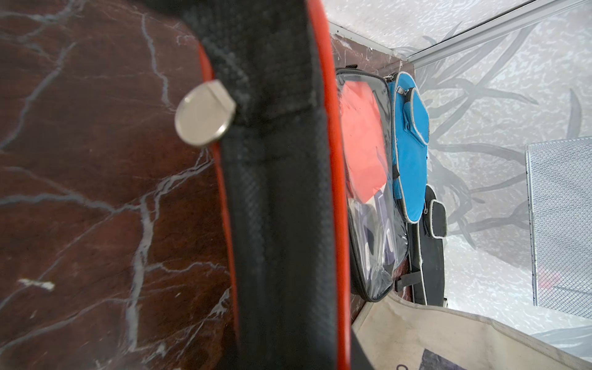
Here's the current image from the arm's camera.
### what depth is the red paddle at [368, 176] at
In meters, please. Digits only.
0.283

### what depth is the blue case at [412, 144] at
In meters, please. Digits only.
0.407

### what depth is the surface at [471, 98] at
In meters, please. Digits only.
0.545

